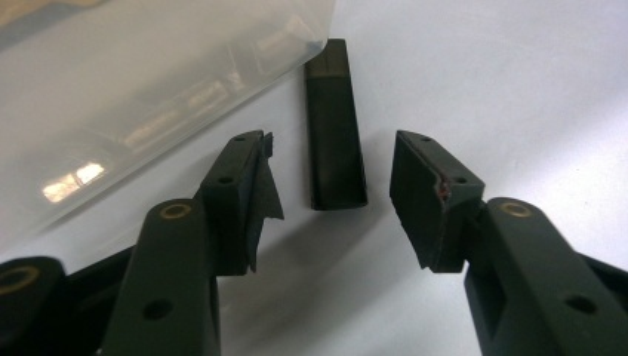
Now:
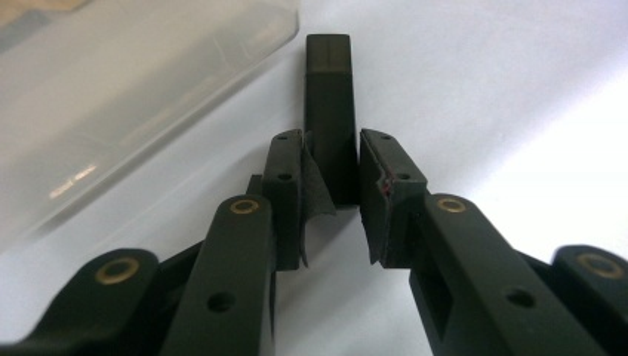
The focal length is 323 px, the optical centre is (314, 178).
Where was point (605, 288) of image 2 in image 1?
on the gripper
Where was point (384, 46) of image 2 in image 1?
[403, 66]
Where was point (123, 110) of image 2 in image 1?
[136, 113]
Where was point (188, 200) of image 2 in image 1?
hidden
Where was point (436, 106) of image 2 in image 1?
[451, 130]
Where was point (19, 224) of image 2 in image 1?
[22, 224]
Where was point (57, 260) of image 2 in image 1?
hidden
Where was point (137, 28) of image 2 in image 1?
[155, 31]
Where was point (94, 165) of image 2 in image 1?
[99, 168]
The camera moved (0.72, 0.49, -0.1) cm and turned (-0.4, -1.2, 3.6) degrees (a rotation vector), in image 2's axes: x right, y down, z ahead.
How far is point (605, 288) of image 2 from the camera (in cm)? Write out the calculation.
Match in image 1: it moves with the camera, so can't triangulate
Depth ≈ 5.6 cm
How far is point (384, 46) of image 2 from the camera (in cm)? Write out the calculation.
Match in image 1: (403, 66)
Lens distortion: small
Corrected for the turn = (403, 66) rotated by (0.4, 1.2, -3.6) degrees = (403, 57)
Parallax in x = 403 - 384 = 19 px
Pixels from centre = 403 - 314 = 89 px
Depth = (focal length * move right - pixels from centre * move ahead) / parallax = (323 * 0.72 - 89 * (-0.1)) / 19 = (232.56 - (-8.9)) / 19 = 241.46 / 19 = 12.7 cm
